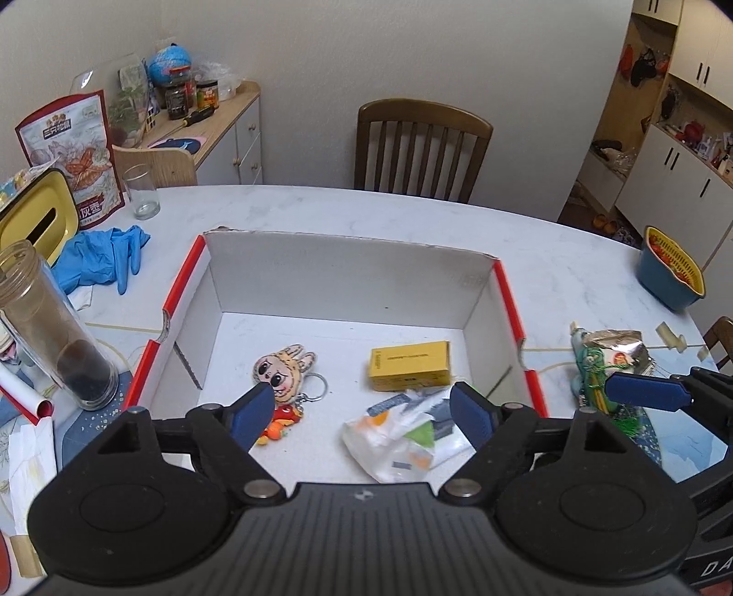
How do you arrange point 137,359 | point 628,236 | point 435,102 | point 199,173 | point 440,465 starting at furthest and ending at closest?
point 628,236 → point 435,102 → point 199,173 → point 137,359 → point 440,465

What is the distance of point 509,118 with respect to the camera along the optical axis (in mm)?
1023

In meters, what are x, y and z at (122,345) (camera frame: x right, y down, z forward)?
(-0.270, 0.045, 0.314)

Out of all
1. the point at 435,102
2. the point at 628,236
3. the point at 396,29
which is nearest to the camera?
the point at 396,29

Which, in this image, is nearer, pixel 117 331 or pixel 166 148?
pixel 117 331

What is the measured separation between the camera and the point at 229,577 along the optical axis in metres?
0.04

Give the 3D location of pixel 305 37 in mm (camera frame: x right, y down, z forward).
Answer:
(-175, -820, 807)

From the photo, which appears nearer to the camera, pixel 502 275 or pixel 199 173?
pixel 502 275

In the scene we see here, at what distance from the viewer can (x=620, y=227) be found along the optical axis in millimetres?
2074

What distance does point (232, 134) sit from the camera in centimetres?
73.2

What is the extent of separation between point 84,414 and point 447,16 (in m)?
1.25

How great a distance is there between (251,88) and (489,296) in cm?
102.1

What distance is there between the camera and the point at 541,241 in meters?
0.53

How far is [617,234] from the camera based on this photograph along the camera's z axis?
2057mm

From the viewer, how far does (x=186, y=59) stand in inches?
28.91

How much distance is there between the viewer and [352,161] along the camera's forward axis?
3.805 ft

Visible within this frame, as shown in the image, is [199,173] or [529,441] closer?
[529,441]

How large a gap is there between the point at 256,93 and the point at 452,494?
115.6 centimetres

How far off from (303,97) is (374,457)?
3.580ft

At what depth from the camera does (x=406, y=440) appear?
24.6cm

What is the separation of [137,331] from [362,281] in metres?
0.26

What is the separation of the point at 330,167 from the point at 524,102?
75.8 cm

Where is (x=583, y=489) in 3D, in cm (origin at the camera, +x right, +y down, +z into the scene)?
(4.3, 3.6, 4.9)
